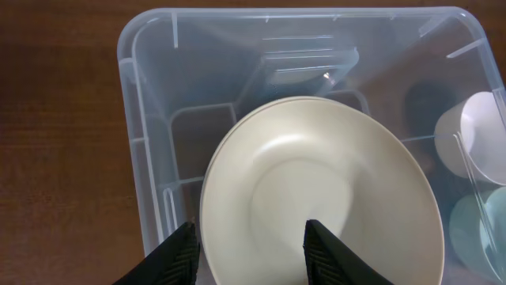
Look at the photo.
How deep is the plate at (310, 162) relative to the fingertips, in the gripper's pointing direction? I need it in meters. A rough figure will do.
about 0.16 m
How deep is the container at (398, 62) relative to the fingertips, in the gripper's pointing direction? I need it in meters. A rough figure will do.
about 0.20 m
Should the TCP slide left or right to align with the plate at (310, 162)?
right
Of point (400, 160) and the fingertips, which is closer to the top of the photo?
point (400, 160)
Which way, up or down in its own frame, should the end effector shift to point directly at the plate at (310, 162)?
down
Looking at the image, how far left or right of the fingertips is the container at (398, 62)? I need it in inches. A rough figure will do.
right by 6 in
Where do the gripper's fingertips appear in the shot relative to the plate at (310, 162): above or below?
below
